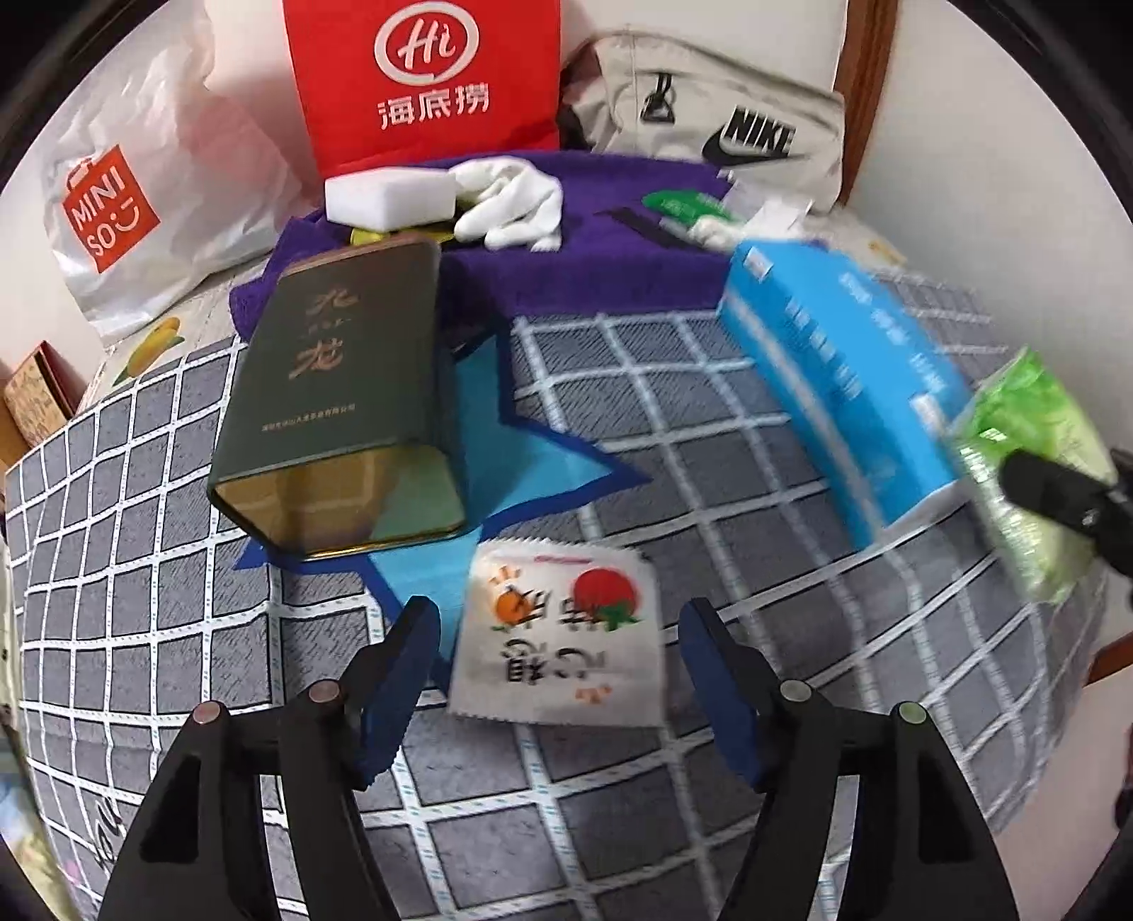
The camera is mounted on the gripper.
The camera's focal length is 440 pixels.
What is the distance between the white snack packet at (560, 631) and the blue tissue pack at (871, 397), measured point to point?
A) 4 cm
B) 14 cm
C) 6 cm
D) 9 cm

B)

I'm curious how wide the white snack packet at (560, 631) is.
A) 24 cm
B) 7 cm
C) 13 cm

B)

